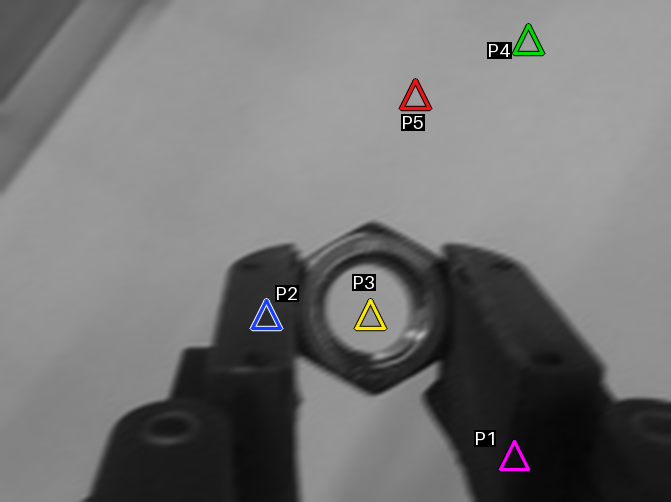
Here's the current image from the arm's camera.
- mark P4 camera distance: 187 millimetres
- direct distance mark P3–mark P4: 80 millimetres
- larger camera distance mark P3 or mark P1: Mark P3
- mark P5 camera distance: 184 millimetres
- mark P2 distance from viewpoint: 82 millimetres
